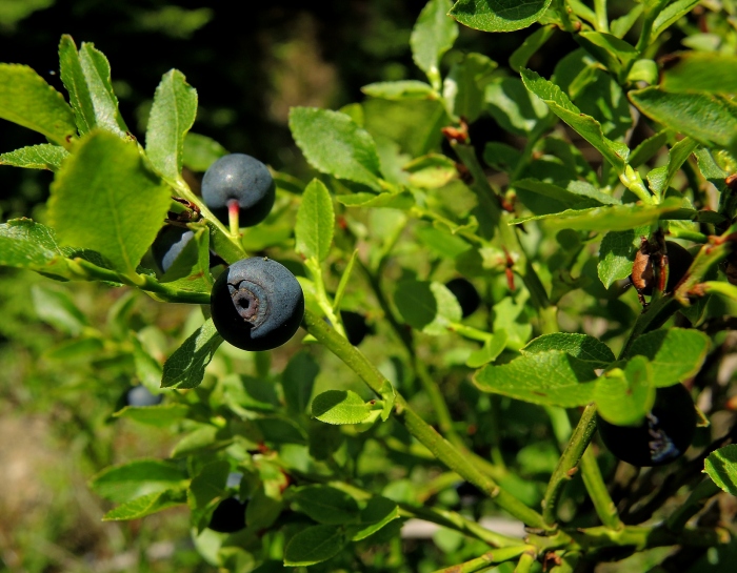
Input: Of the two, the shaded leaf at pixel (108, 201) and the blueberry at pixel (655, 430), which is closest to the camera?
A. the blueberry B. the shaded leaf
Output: B
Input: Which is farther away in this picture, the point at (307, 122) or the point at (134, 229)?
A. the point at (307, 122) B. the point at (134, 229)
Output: A
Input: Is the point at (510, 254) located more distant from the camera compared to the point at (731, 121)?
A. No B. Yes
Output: B
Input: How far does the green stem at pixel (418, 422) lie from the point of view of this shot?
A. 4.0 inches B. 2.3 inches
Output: A
